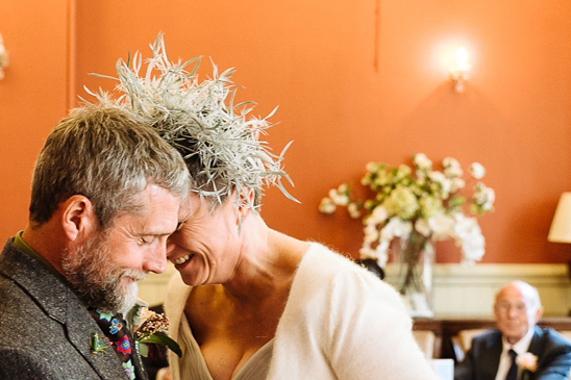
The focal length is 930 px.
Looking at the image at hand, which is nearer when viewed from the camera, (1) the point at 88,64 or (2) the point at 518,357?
(2) the point at 518,357

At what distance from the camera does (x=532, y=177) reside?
670 centimetres

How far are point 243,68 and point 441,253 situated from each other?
1833mm

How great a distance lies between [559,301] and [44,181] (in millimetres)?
5781

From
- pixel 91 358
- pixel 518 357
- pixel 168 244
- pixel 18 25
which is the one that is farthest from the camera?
pixel 18 25

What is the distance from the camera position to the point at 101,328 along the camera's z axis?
146 centimetres

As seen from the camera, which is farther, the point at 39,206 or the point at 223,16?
the point at 223,16

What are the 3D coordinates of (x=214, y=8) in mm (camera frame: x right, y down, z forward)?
(-479, -1196, 6250)

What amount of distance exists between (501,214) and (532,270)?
0.43 meters

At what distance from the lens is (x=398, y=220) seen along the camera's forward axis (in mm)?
5942

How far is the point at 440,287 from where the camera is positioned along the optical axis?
6.39 metres

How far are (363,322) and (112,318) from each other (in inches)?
17.4

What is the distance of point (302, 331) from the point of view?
65.8 inches

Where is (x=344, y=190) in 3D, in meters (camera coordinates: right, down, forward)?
(0.38, 0.00, 6.26)

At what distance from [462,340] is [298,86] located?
198 centimetres

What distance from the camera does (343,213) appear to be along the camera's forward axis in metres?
6.36

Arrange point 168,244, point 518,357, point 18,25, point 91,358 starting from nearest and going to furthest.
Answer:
point 91,358 < point 168,244 < point 518,357 < point 18,25

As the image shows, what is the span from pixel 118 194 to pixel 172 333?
2.21 feet

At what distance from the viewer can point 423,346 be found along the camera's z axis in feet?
18.8

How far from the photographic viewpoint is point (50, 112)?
19.0ft

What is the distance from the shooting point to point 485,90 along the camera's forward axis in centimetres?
664

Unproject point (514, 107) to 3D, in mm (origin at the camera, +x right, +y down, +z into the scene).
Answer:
(1560, -557, 6684)

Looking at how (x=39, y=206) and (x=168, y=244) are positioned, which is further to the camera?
(x=168, y=244)
